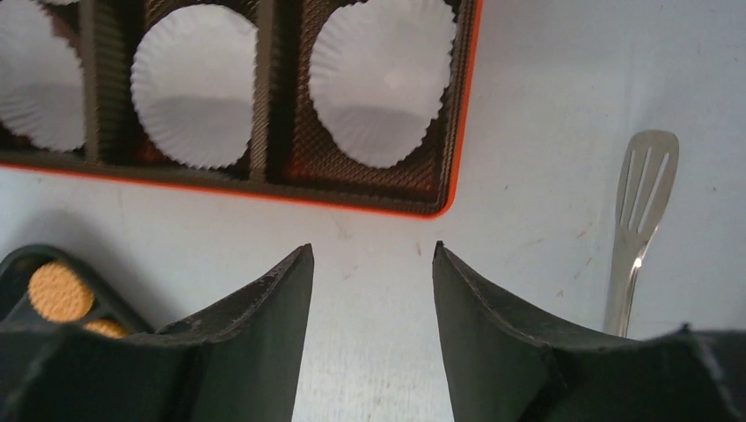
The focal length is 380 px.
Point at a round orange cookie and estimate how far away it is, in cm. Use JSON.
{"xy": [61, 296], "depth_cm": 28.4}
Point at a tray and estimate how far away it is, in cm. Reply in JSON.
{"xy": [294, 167], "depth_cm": 24.1}
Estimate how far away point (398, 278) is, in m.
0.256
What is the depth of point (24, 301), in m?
0.303
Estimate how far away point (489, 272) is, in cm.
24.7
